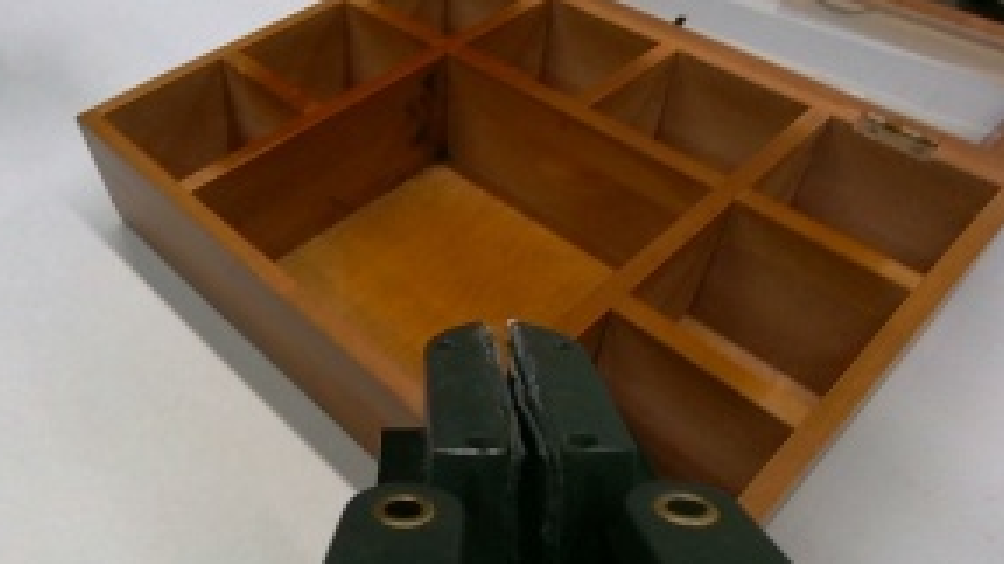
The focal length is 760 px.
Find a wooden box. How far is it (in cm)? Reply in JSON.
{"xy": [484, 148], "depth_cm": 31.2}
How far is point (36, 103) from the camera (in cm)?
37.8
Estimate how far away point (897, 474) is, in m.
0.230
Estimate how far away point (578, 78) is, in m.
0.335
